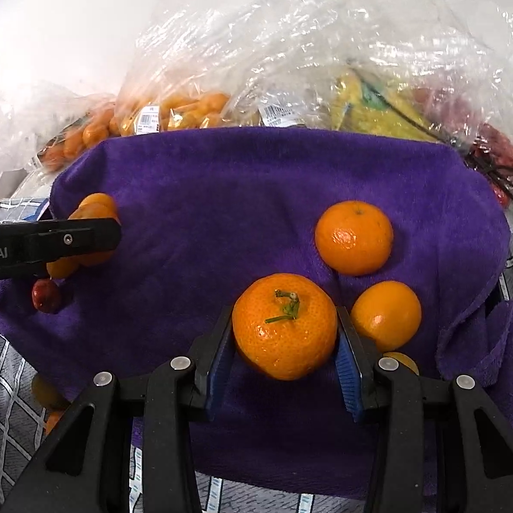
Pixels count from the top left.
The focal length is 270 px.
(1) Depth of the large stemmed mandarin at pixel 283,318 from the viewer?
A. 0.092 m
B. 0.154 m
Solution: A
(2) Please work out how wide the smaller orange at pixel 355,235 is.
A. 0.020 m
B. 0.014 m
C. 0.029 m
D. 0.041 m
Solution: D
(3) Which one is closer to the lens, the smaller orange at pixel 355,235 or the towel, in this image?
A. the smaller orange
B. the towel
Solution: A
